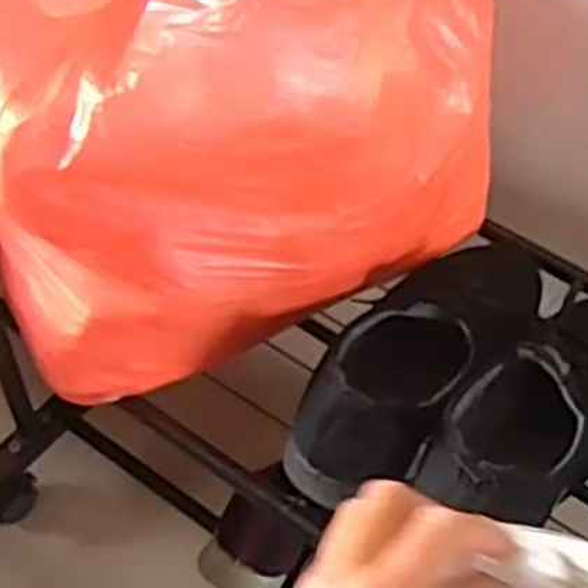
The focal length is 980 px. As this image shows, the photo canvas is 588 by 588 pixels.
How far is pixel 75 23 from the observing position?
52.9 centimetres

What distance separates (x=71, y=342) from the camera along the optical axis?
0.609m

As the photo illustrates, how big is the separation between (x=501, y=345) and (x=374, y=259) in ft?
0.322

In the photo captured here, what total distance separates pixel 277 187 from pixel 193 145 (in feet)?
0.190

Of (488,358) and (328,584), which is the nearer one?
(328,584)

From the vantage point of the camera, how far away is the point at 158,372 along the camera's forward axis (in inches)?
25.49

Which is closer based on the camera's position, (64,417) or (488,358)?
(488,358)

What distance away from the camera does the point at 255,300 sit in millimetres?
609

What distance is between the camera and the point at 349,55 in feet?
1.619

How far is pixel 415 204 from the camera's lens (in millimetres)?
596

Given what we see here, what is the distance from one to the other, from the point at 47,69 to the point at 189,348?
0.671 ft

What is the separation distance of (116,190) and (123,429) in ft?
1.498

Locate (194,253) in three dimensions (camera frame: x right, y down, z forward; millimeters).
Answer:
(-56, -22, 557)

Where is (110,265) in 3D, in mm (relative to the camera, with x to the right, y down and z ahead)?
(-103, -16, 555)

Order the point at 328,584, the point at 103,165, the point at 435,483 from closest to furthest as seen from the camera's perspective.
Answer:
1. the point at 328,584
2. the point at 103,165
3. the point at 435,483

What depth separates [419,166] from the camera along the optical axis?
0.578 meters

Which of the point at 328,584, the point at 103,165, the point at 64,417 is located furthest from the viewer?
the point at 64,417

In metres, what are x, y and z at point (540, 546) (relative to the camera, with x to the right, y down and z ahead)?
(0.094, 0.097, 0.370)

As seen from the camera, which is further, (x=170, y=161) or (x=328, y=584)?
(x=170, y=161)

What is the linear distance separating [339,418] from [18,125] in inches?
9.71

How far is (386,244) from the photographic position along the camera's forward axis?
2.005 ft

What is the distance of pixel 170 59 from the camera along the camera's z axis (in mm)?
488

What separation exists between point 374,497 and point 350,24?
0.239m
